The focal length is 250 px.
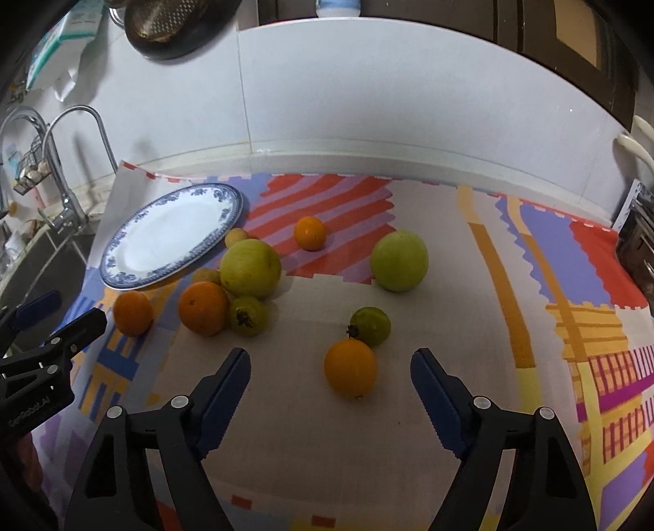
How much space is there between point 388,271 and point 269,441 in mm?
148

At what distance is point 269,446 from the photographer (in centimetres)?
12.8

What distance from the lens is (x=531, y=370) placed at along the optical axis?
148 millimetres

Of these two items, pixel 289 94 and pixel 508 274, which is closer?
pixel 508 274

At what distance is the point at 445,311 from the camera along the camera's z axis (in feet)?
0.63

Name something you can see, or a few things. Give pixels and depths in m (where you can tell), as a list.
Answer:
- blue-and-white plate [164, 241]: 0.265 m
- small green fruit [370, 327]: 0.161 m
- big green apple [250, 268]: 0.176 m
- colourful patterned cloth [552, 266]
- small orange [311, 233]: 0.229 m

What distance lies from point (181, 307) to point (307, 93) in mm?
298

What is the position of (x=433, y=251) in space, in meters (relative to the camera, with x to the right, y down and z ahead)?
(0.105, -0.030, 0.241)

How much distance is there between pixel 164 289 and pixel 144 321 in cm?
5.0

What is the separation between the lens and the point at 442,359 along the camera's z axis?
0.16 m

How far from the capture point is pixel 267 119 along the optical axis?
297 millimetres

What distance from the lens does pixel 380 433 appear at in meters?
0.13

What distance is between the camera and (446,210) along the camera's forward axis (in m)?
0.29

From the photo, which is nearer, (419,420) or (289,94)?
(419,420)

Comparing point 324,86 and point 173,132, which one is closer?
point 324,86

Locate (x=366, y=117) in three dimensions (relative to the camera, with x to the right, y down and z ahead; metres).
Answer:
(0.048, -0.218, 0.283)

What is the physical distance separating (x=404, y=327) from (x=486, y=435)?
133mm

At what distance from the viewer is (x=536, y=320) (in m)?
0.18
